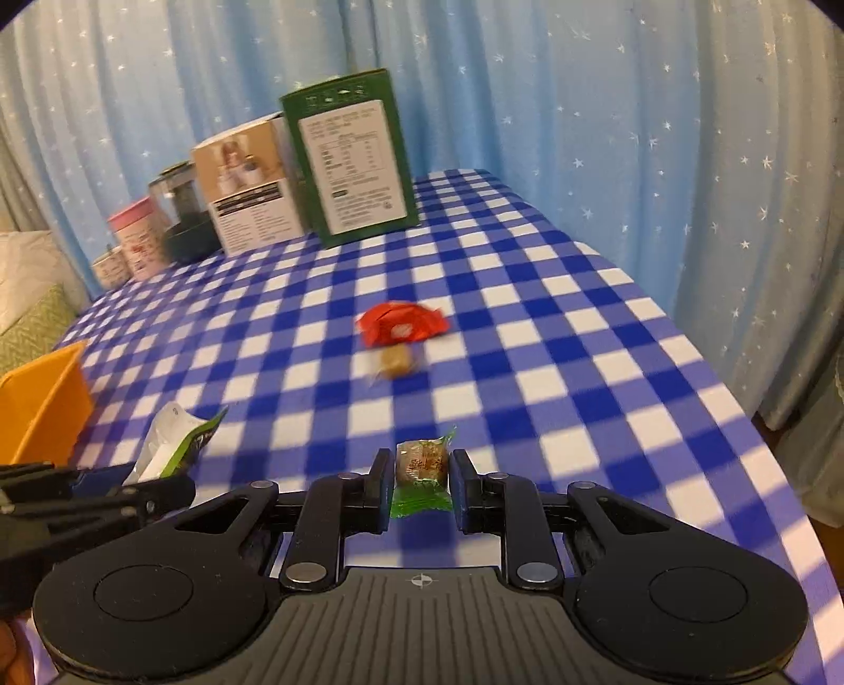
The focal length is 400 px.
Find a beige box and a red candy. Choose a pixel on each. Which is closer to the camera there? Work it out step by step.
Beige box: at (247, 184), depth ≈ 46.9 cm
Red candy: at (391, 322), depth ≈ 29.0 cm
Compare the depths: 29.0 < 46.9
Answer: red candy
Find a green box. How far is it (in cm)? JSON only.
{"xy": [344, 124], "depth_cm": 37.1}
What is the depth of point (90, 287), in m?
1.036
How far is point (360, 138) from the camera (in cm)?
38.6
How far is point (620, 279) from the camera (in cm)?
31.8
